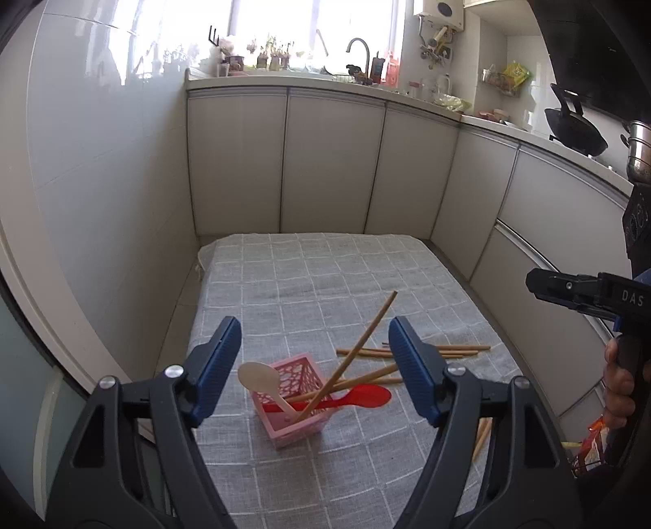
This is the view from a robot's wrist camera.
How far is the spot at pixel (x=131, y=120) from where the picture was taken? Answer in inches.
16.8 in
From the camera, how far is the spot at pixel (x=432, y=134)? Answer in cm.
93.9 cm
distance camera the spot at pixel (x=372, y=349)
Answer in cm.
38.6 cm
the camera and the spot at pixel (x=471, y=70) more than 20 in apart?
yes
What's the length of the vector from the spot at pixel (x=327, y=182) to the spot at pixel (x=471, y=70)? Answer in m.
1.223 m
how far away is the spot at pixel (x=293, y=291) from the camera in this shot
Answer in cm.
49.4 cm
